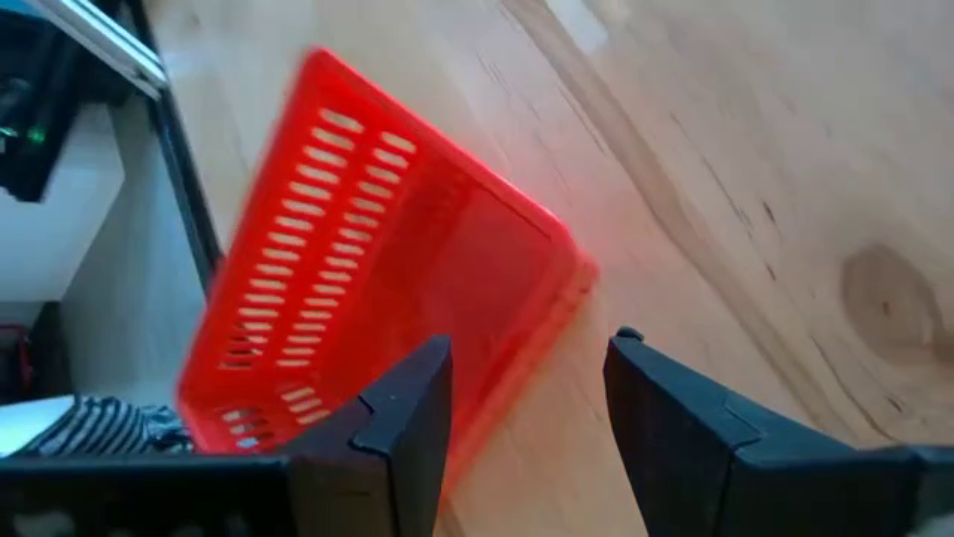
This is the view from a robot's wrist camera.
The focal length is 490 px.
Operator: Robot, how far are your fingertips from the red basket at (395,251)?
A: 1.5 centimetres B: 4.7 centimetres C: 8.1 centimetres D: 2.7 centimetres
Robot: C
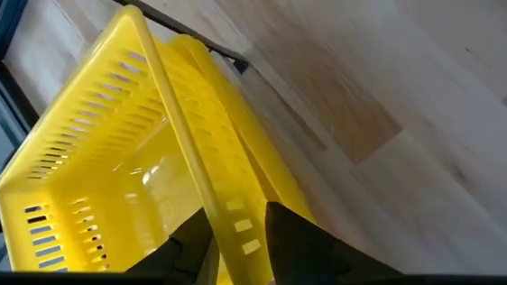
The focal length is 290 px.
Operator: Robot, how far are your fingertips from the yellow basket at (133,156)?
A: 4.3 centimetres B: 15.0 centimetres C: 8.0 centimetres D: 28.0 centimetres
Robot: B
